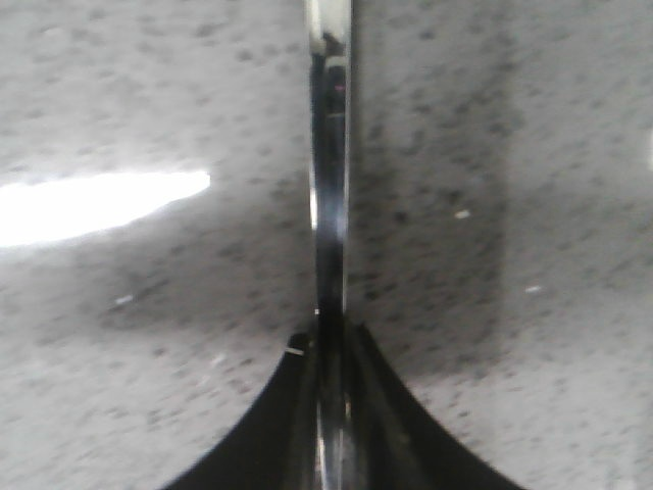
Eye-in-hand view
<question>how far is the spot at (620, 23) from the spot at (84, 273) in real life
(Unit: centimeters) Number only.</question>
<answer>12.8</answer>
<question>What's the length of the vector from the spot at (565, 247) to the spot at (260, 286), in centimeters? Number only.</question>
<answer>7.5</answer>
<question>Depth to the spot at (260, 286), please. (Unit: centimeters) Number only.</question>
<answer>11.9</answer>
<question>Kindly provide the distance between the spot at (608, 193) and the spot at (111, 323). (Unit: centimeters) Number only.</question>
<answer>12.1</answer>
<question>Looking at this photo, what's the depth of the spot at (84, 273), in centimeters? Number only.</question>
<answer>11.3</answer>
